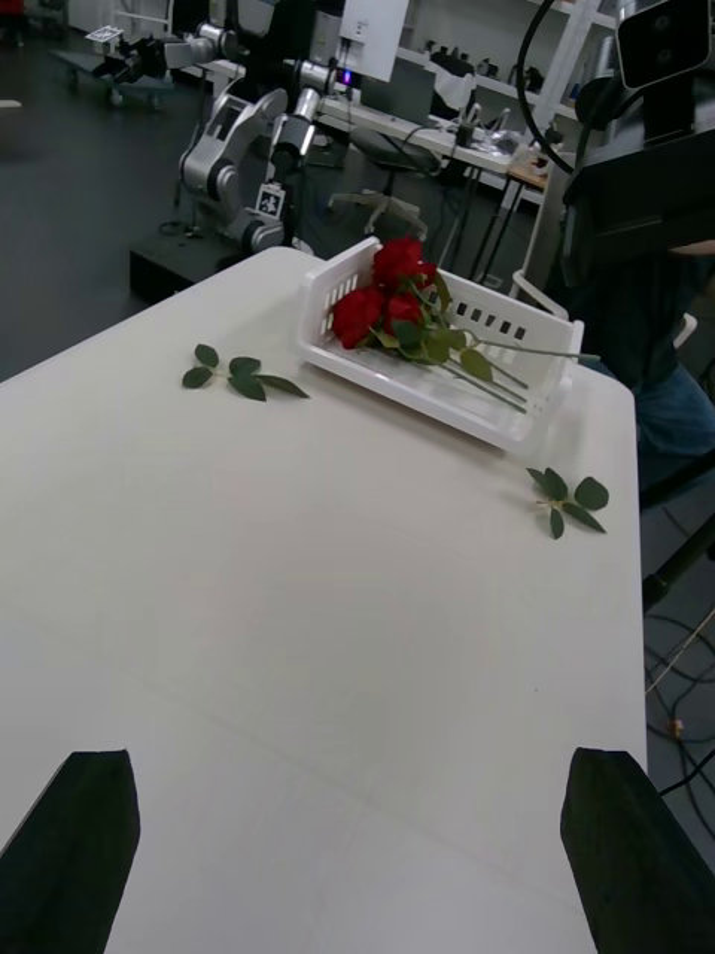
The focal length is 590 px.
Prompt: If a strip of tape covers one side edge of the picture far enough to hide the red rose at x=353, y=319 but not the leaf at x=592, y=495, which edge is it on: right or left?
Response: Left.

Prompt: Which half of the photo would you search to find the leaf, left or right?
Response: Right.

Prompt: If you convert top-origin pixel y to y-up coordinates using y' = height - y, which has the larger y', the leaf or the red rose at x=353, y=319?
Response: The red rose.

